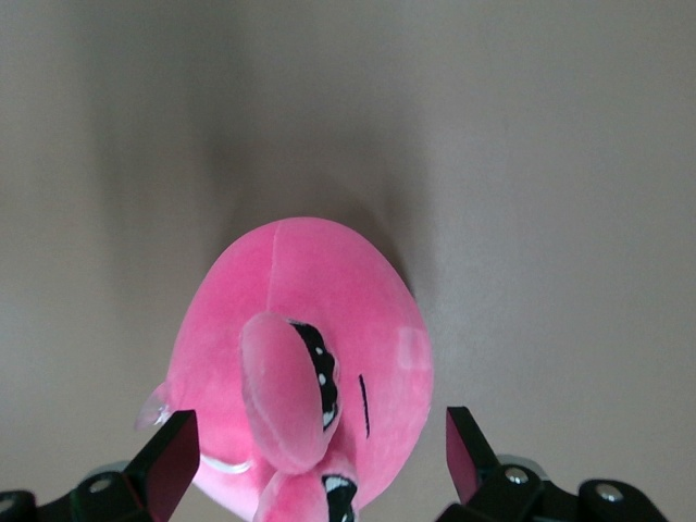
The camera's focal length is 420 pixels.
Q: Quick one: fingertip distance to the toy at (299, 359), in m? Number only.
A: 0.024
